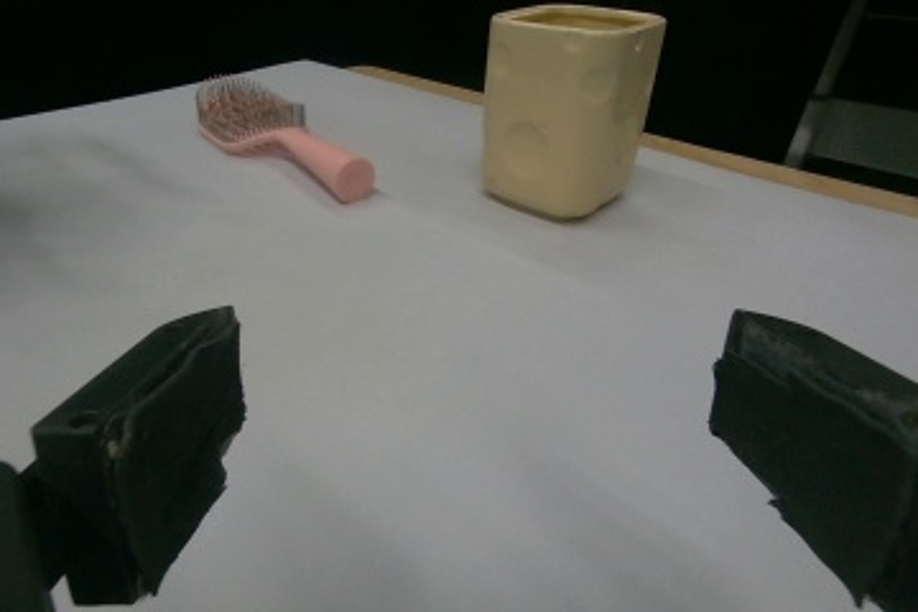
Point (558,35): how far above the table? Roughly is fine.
It's 4 inches up.
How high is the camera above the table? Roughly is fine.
The camera is at 6 inches.
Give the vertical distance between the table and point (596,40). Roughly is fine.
Its height is 4 inches.
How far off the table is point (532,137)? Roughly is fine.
It's 2 inches up.
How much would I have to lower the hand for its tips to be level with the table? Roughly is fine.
The tips are 3 inches up.
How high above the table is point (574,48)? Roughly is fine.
Its height is 4 inches.
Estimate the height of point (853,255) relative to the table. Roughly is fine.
Its height is 0 inches.
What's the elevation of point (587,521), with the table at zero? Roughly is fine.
It's 0 inches up.
